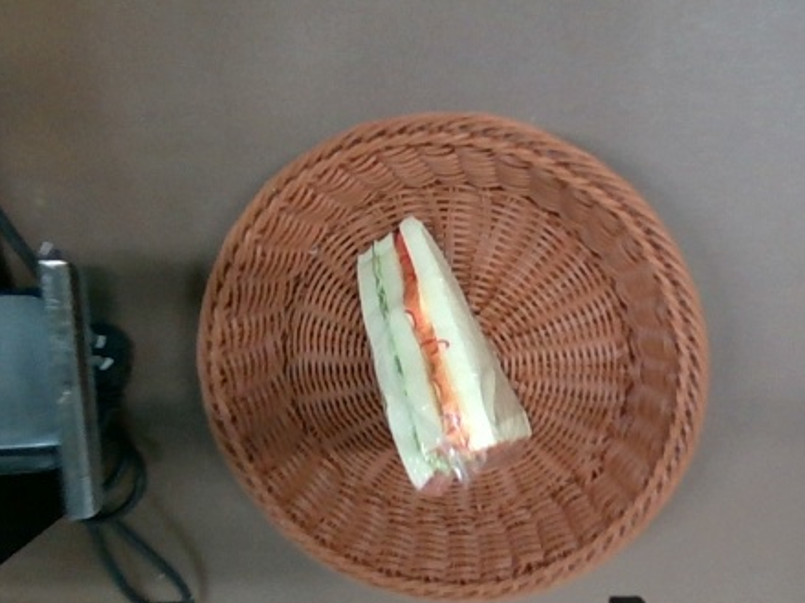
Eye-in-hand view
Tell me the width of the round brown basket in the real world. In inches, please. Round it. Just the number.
11
